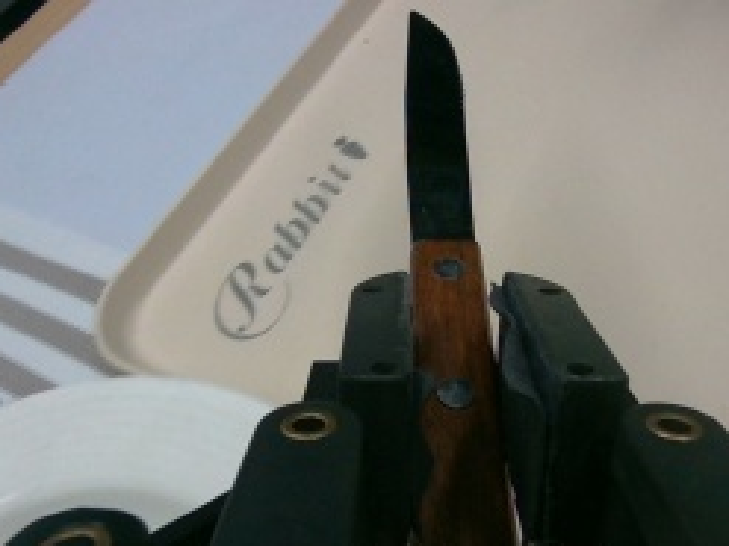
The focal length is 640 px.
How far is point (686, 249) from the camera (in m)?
0.20
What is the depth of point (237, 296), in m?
0.23
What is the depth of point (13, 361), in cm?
24.9
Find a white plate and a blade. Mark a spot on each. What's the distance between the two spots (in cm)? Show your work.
White plate: at (128, 444), depth: about 17.4 cm
Blade: at (441, 213), depth: about 13.4 cm
Offset across the image: about 9.9 cm
Depth offset = 17.4 - 13.4 = 4.0 cm
Straight-line distance = sqrt(offset across the image^2 + depth offset^2) = sqrt(9.9^2 + 4.0^2) = 10.7 cm
